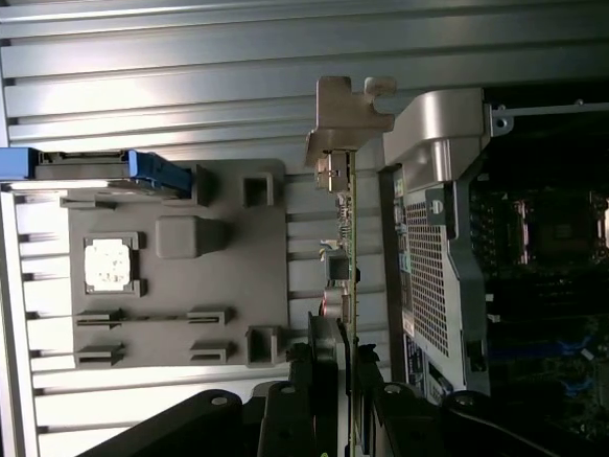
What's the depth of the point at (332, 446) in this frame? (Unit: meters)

0.133 m

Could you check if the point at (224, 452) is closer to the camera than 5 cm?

No

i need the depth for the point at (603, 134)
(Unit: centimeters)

39.5 cm

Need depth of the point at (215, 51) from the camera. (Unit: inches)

16.7 in

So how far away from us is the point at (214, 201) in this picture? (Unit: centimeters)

41.7 cm

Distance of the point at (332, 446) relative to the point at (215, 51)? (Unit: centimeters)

39.8 cm

